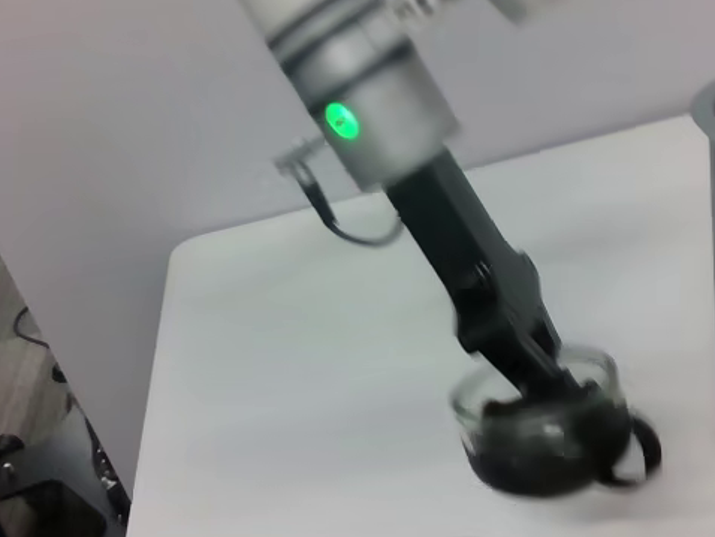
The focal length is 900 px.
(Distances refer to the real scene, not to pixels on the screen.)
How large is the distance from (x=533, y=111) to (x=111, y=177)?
1.252 feet

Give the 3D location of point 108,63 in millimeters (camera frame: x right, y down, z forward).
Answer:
(-206, -169, 759)

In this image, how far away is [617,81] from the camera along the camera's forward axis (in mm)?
806

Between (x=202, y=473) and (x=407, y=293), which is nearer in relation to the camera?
(x=202, y=473)

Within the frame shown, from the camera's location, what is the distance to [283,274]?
29.50 inches

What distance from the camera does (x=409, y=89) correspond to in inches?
14.35

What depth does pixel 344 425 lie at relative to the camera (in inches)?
22.54

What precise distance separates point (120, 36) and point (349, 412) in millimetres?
376

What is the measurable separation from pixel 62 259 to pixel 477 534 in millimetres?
542

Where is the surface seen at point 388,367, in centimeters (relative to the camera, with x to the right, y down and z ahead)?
(2.1, 6.7, 61.3)

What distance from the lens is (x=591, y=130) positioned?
0.832 meters

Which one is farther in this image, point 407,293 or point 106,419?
point 106,419

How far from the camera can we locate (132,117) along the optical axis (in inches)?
30.98

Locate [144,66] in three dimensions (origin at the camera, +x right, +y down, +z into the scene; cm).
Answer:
(-17.7, -16.8, 76.2)

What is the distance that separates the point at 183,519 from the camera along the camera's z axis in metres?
0.536

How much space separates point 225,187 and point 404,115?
487mm

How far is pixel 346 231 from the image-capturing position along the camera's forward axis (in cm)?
78.8

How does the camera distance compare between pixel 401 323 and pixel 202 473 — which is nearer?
pixel 202 473

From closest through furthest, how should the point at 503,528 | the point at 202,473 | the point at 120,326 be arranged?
the point at 503,528 < the point at 202,473 < the point at 120,326

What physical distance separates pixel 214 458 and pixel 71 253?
14.38 inches

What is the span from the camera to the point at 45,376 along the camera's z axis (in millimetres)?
2318

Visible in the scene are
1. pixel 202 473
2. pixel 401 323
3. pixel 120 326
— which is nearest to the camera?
pixel 202 473

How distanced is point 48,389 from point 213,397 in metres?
1.772
